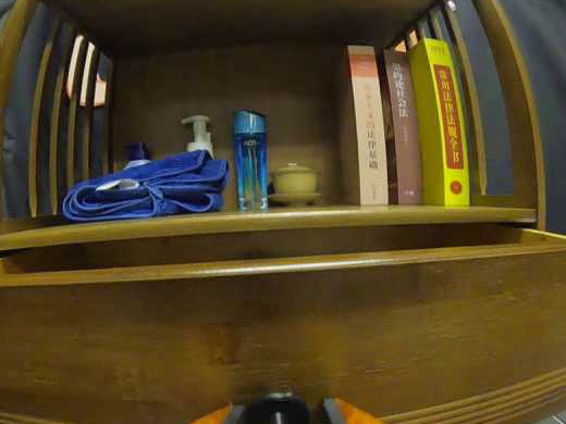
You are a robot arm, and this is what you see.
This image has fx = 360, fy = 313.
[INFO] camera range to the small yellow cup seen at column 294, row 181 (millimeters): 565
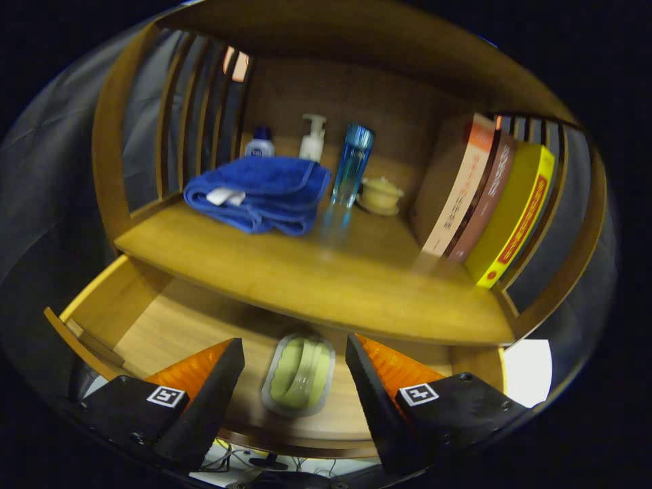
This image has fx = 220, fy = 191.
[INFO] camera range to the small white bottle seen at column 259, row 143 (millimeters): 402
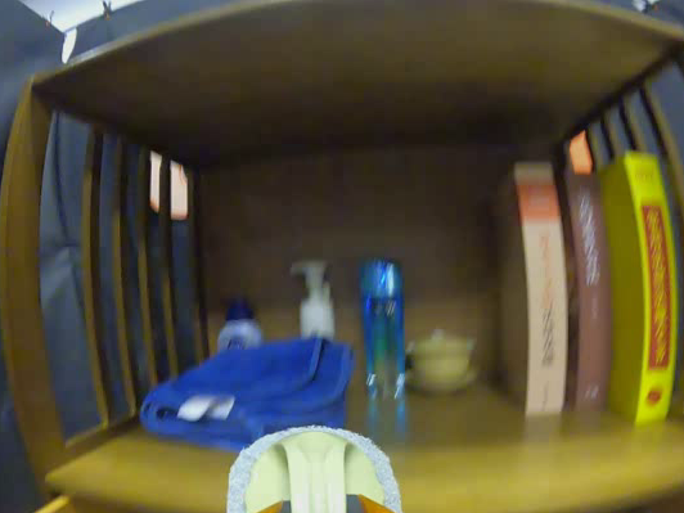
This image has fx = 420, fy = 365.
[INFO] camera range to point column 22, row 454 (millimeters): 691
